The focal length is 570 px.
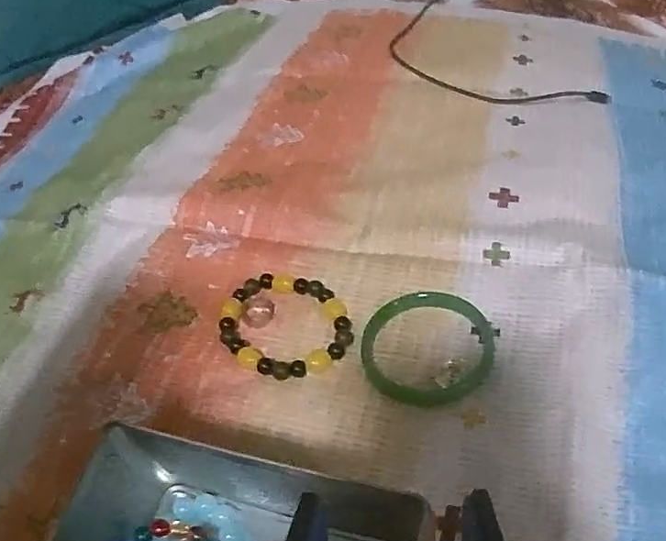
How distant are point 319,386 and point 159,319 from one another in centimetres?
11.5

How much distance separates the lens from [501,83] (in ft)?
1.601

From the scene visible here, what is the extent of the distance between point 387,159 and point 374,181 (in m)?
0.028

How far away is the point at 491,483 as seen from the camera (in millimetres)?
240

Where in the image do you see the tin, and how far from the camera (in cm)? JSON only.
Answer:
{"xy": [112, 512], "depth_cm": 21.6}

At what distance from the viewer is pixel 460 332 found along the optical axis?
30.4 cm

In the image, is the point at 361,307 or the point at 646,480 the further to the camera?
the point at 361,307

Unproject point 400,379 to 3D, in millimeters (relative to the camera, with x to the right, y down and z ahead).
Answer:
(35, 57, 290)

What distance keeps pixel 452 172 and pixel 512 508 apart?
0.816ft

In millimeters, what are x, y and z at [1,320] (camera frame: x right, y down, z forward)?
(-249, 25, 370)

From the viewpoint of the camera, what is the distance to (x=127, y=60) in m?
0.637

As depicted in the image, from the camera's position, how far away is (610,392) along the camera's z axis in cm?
26.1

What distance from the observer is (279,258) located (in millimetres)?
366

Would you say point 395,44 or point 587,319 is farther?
point 395,44

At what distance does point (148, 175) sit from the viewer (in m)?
0.451

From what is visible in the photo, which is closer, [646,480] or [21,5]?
[646,480]

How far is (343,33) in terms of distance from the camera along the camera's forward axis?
0.596 m

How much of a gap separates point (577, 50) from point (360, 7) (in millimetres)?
267
